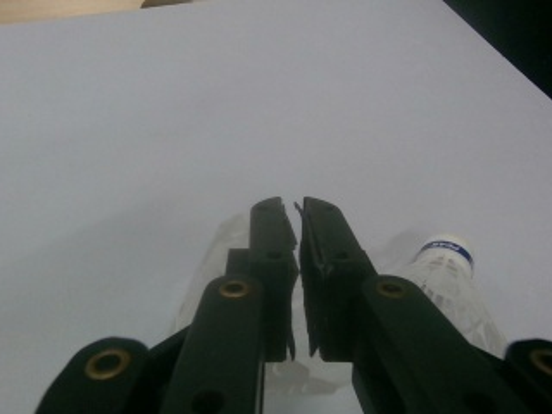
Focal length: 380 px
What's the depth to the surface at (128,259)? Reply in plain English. I'd say 168mm.
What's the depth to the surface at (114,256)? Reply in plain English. I'd say 167mm.
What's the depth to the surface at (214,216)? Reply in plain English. I'd say 191mm.
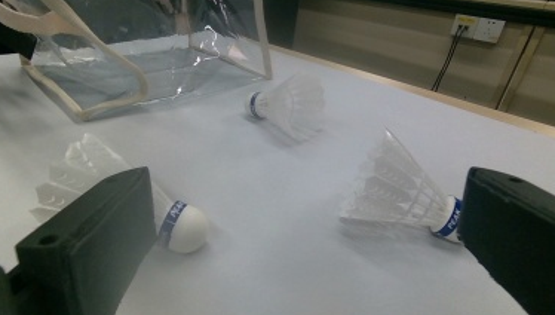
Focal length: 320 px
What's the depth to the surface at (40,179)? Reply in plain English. I'd say 227mm.
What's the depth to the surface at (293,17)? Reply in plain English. I'd say 1370mm.
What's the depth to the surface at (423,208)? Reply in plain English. I'd say 190mm.
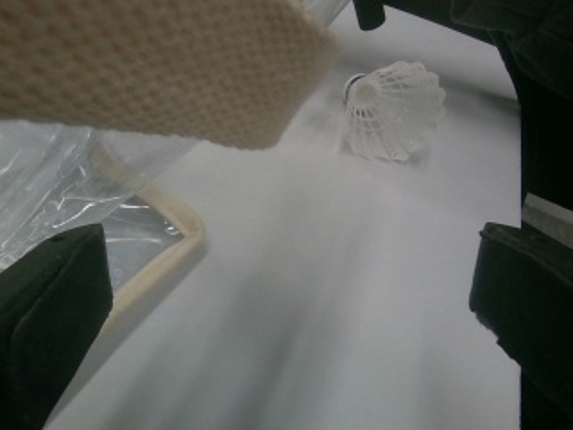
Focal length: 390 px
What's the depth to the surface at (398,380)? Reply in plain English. I'd say 156mm.
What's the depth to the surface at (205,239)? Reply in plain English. I'd say 177mm.
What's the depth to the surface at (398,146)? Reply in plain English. I'd say 276mm.
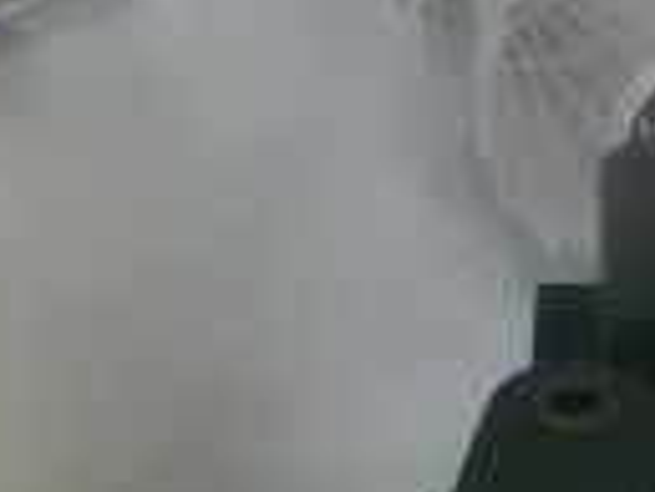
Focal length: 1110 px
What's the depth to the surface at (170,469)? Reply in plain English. I'd say 196mm.
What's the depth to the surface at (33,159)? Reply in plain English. I'd say 257mm.
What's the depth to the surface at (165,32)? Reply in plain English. I'd say 271mm.
